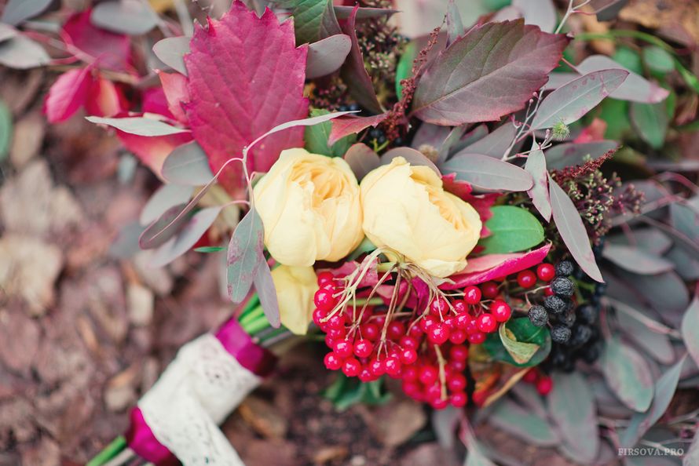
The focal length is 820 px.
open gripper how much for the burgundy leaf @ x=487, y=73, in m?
0.049 meters
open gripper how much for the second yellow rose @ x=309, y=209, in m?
0.060 meters
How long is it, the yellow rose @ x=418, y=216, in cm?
6.7 centimeters
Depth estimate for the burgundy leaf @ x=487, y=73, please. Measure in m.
0.449 meters
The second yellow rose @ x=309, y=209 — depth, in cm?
42.4 centimeters
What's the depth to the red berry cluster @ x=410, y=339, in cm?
46.7 centimeters
